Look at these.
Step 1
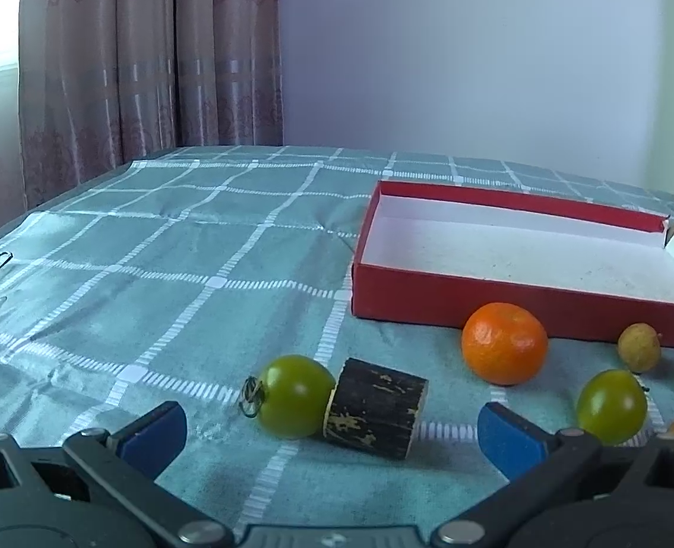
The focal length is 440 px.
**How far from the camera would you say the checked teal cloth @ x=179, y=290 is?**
27.9 cm

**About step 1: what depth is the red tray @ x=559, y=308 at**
22.4 cm

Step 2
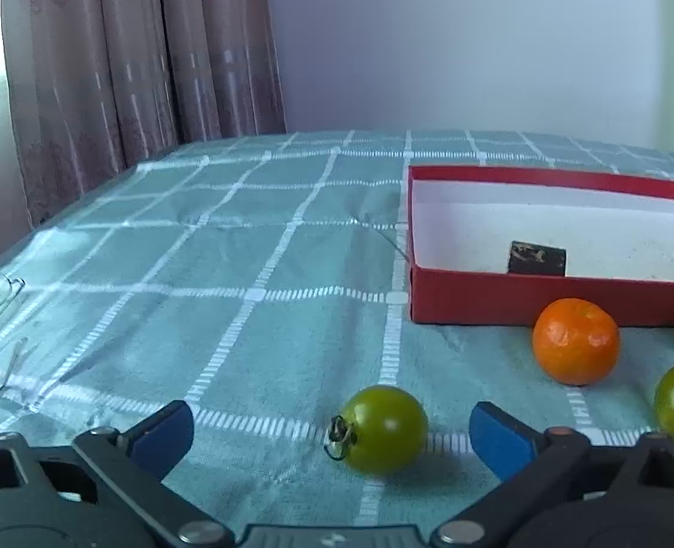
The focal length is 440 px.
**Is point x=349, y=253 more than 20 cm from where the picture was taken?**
yes

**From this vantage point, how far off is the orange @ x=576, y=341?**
17.4 cm

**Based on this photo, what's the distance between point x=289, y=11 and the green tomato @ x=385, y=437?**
132.4 cm

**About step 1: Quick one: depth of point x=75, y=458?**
7.5 cm

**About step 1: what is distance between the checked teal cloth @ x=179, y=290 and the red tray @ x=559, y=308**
23.4 cm

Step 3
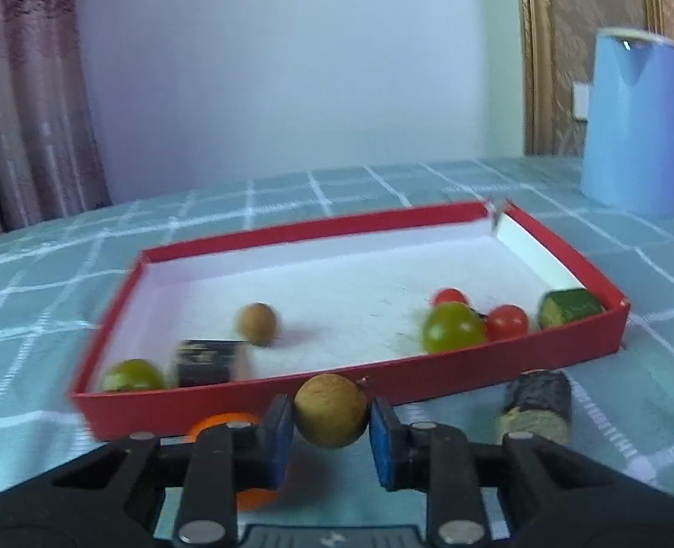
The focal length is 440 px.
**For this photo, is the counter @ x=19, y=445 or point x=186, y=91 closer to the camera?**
the counter @ x=19, y=445

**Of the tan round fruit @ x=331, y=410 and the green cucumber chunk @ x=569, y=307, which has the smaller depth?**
the tan round fruit

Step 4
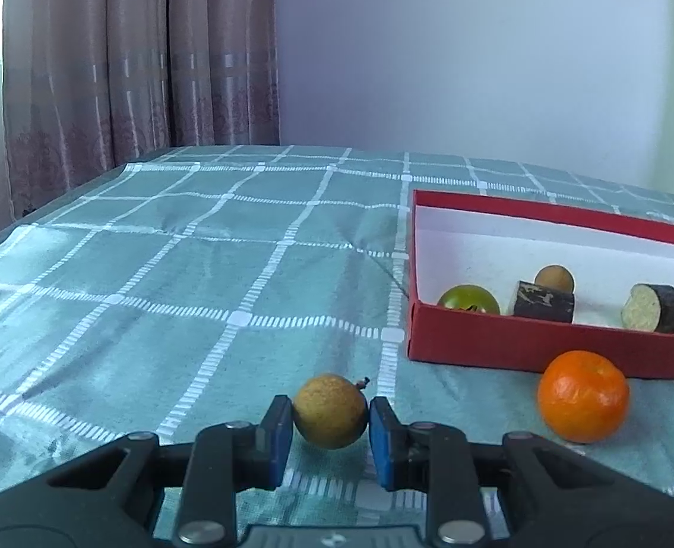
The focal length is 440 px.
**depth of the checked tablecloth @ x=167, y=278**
28.8 cm

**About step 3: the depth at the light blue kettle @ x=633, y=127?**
42.3 cm

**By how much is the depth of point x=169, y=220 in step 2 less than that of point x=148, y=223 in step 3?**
10.0 cm

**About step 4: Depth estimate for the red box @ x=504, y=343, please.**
19.8 cm

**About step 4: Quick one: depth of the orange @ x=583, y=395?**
15.8 cm

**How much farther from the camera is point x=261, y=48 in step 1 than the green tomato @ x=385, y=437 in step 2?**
109.7 cm

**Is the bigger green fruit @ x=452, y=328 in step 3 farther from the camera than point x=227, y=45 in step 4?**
no

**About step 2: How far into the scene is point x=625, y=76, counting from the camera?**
87.1 cm

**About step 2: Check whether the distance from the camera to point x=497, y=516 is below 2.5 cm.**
no

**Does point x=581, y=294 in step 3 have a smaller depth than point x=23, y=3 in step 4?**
yes

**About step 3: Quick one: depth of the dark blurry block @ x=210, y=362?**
20.2 cm

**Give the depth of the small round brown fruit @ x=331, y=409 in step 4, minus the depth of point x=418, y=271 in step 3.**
-19.8 cm

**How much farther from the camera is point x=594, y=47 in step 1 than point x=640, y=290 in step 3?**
60.0 cm

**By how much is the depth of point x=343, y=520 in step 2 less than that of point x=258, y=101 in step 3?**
96.0 cm

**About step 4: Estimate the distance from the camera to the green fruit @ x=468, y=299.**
21.5 cm

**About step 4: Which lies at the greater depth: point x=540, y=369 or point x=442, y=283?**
point x=442, y=283

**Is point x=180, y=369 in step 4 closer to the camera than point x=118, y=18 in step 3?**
yes

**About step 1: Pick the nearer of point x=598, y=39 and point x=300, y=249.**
point x=300, y=249

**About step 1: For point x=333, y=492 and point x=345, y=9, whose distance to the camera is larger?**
point x=345, y=9

